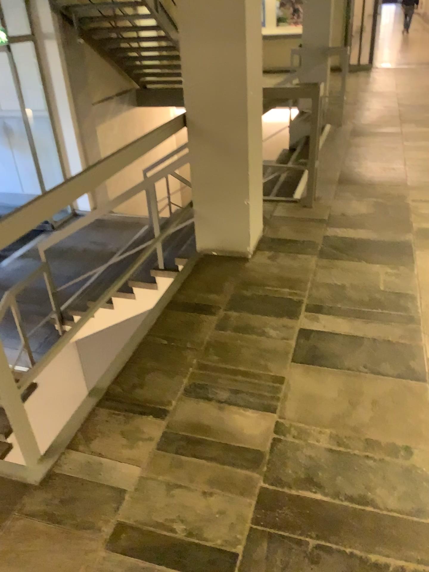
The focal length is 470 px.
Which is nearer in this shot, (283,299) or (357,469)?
(357,469)

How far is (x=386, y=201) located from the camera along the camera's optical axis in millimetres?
3850

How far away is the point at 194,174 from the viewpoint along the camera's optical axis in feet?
9.65

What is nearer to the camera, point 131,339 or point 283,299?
point 131,339

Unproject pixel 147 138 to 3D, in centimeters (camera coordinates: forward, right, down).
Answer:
(234, -33, -70)

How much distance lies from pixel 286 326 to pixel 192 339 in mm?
485

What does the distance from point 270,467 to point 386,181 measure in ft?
10.8

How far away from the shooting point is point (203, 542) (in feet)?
4.81

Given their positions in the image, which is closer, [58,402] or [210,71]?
[58,402]

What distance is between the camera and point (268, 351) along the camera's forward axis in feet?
7.44

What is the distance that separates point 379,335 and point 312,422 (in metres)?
0.69

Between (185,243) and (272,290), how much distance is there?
80.2 inches

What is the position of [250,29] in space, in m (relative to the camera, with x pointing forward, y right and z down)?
(2.51, 0.19, -1.32)

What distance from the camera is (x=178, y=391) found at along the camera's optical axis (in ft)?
6.77

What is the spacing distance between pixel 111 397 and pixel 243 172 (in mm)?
1530

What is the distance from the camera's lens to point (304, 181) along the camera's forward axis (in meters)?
4.37

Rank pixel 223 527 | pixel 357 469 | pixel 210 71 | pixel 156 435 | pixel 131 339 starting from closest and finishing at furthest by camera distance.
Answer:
pixel 223 527, pixel 357 469, pixel 156 435, pixel 131 339, pixel 210 71

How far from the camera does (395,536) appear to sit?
145 cm

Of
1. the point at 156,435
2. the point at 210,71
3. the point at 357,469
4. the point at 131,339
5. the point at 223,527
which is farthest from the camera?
the point at 210,71

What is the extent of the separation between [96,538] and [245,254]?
6.47ft

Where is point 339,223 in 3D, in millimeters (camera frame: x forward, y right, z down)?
(3529, 938, -419)

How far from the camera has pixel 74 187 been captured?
1841mm

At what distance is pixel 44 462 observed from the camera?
175 centimetres
